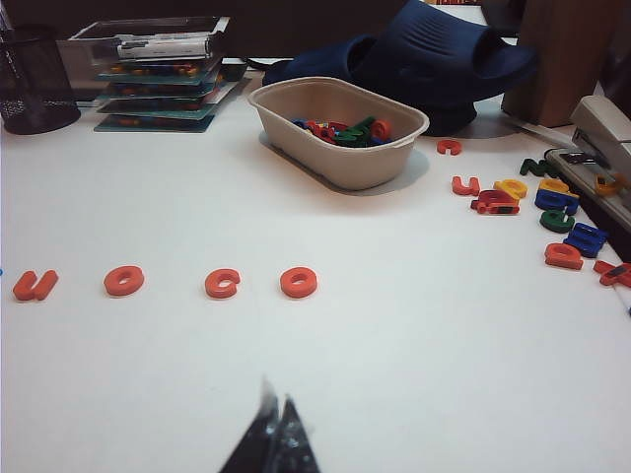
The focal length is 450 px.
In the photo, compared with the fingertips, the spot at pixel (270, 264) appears higher.
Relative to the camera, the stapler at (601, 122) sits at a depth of 37.0cm.
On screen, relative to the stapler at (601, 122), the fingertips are lower.
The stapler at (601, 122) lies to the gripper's right.
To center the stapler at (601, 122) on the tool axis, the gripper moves 23.3cm right and 3.3cm down.
